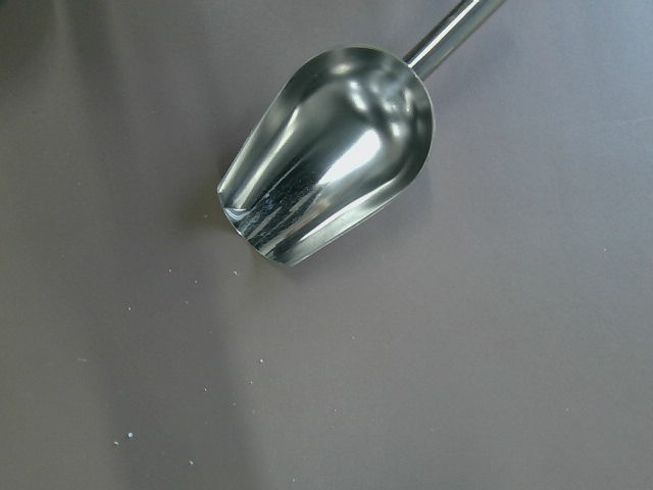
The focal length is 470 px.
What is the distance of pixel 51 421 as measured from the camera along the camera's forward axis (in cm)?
31.9

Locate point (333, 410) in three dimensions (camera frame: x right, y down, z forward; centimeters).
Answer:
(0.4, 11.6, 32.8)

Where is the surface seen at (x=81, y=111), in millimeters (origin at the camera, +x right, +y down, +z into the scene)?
(-165, -88, 315)

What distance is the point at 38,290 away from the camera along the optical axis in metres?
0.317

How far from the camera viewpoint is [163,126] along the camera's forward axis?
0.318 m

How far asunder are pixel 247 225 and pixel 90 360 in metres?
0.142

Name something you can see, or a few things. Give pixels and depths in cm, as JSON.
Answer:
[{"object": "steel scoop", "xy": [332, 153], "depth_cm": 29.6}]

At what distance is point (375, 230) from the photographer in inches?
12.85

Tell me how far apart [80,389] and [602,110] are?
0.409 meters

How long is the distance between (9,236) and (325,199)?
214 millimetres

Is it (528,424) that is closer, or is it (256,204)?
(256,204)

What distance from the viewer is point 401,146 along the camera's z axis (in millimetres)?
297

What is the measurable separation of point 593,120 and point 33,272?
39.9cm

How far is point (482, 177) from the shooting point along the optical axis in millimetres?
328

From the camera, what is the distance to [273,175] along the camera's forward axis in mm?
298

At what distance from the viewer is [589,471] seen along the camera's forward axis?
337 millimetres

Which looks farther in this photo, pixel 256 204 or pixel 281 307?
pixel 281 307
